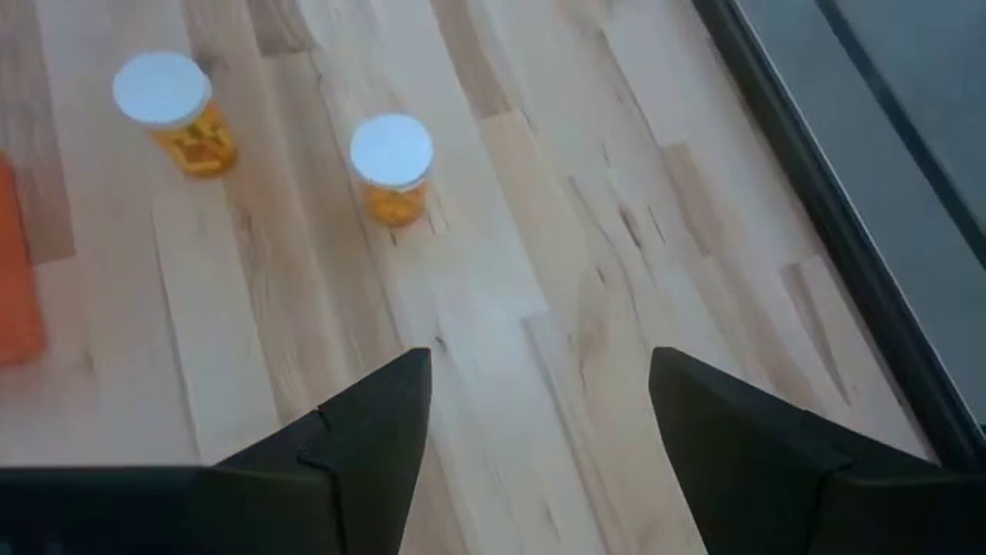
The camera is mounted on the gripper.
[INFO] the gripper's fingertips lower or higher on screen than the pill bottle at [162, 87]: lower
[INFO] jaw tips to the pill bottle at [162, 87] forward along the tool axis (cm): 19
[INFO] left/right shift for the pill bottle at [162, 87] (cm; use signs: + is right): -19
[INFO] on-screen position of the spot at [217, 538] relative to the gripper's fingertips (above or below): below
